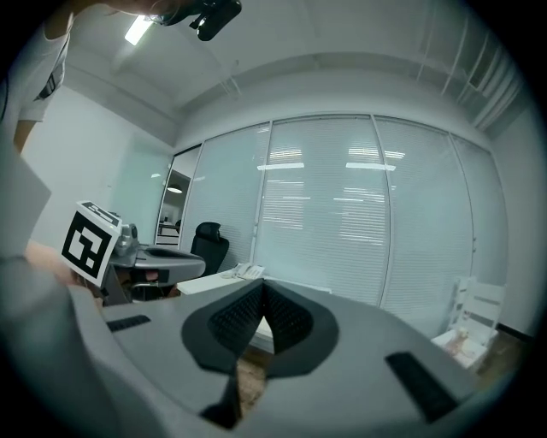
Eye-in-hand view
### I'm trying to tell which is farther from the camera, the point at (185, 133) or the point at (381, 257).
point at (185, 133)

### For the log: distance between the point at (185, 133) and the point at (361, 228) (centimeters)?
322.7

### What's the camera's distance to the point at (290, 179) (centimeters)?
112.4

### How far is the point at (361, 228) from where the picture was taken (centimeters)?
85.6

### how far is it the point at (363, 196) to the point at (290, 179)
Measure in centimeters.
63.1

### What's the straight distance from the point at (253, 268) over to the point at (265, 244) (centimeters)?
22.6

### Does the point at (363, 196) sit beyond the 39 centimeters mark from the camera? Yes or no?
Yes

